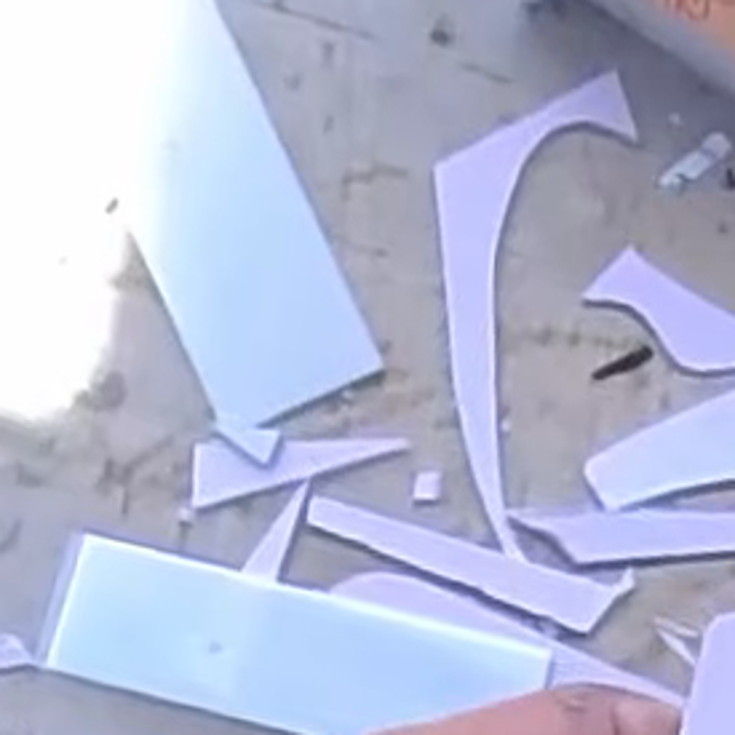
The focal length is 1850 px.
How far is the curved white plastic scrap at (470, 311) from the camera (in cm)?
53.8
